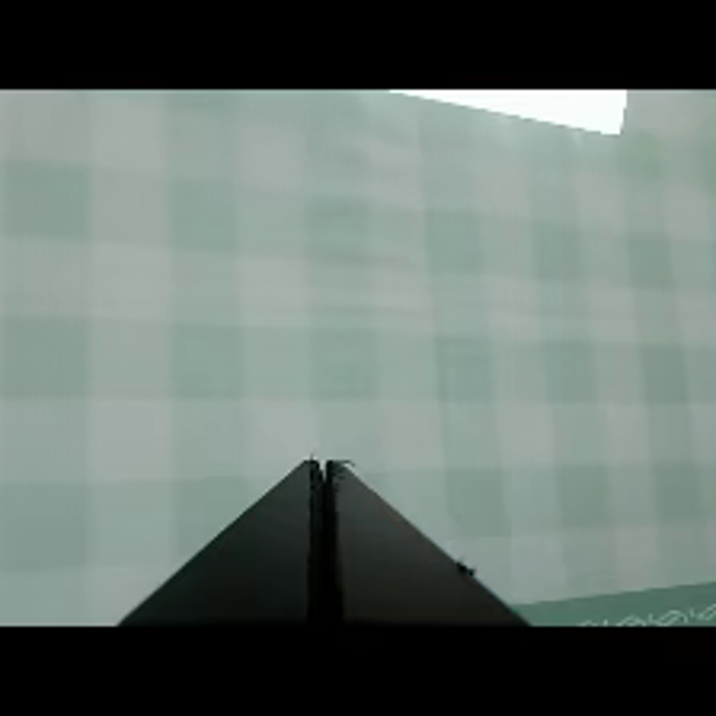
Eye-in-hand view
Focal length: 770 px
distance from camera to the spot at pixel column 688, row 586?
The spot at pixel column 688, row 586 sits about 48.8 cm away.
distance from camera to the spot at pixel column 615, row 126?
The spot at pixel column 615, row 126 sits about 53.3 cm away.
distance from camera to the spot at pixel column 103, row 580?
The spot at pixel column 103, row 580 sits about 35.3 cm away.
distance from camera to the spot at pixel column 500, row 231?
The spot at pixel column 500, row 231 sits about 47.8 cm away.
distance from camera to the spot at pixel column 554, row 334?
The spot at pixel column 554, row 334 sits about 48.0 cm away.
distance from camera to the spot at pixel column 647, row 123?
The spot at pixel column 647, row 123 sits about 54.6 cm away.
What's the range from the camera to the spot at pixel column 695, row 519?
Somewhere near 49.9 cm.
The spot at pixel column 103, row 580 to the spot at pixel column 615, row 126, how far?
Around 44.1 cm.
